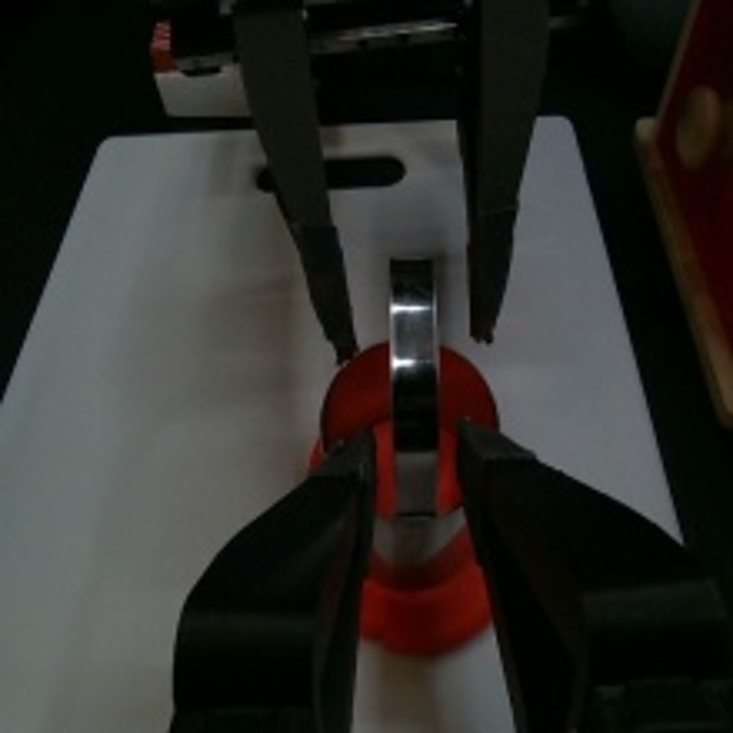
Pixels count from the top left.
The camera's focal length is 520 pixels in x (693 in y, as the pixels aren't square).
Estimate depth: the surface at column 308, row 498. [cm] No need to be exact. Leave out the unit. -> 10
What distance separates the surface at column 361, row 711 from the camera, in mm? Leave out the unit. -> 164
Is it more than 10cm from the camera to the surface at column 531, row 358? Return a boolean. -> true
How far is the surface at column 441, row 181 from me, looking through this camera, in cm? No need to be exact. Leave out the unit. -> 29
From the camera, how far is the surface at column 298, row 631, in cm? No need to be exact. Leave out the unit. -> 7
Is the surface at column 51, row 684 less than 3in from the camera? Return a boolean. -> false
